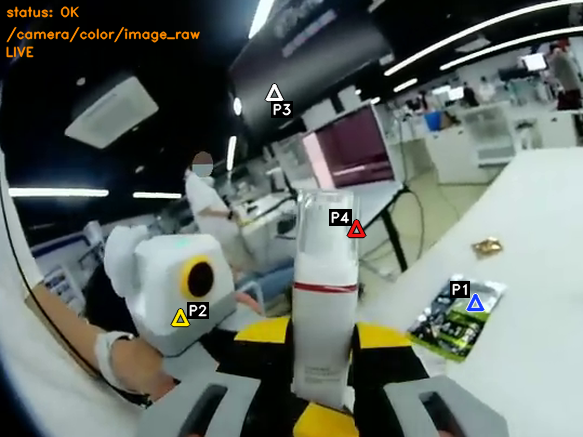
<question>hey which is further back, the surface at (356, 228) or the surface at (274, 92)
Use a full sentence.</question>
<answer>When the surface at (356, 228) and the surface at (274, 92) are compared by camera distance, the farther is the surface at (274, 92).</answer>
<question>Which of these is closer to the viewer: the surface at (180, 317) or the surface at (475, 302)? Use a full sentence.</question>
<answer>Weighing the surface at (180, 317) against the surface at (475, 302) for camera distance, the nearer is the surface at (180, 317).</answer>
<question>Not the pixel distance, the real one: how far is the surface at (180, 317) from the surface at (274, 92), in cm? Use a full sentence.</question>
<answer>The distance separating the surface at (180, 317) and the surface at (274, 92) is roughly 70.9 cm.</answer>
